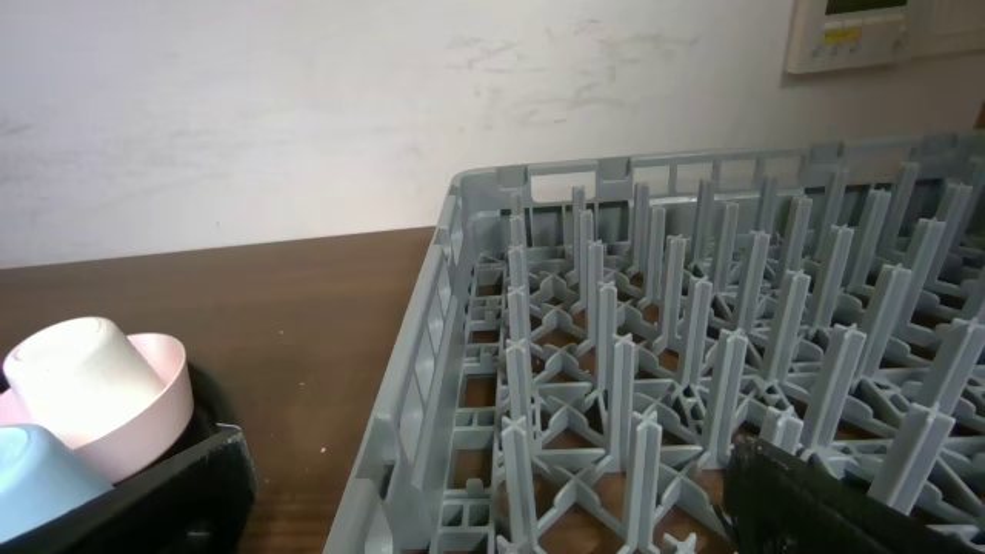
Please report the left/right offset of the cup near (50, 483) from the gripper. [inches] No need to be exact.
8 in to the left.
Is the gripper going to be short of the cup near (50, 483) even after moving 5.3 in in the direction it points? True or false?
false
